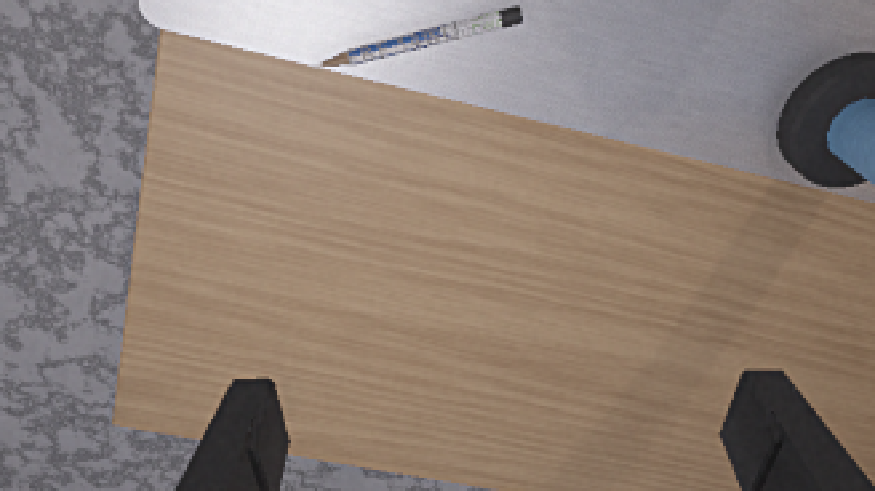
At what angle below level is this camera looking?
~56°
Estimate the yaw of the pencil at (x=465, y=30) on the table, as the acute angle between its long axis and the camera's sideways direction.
~14°
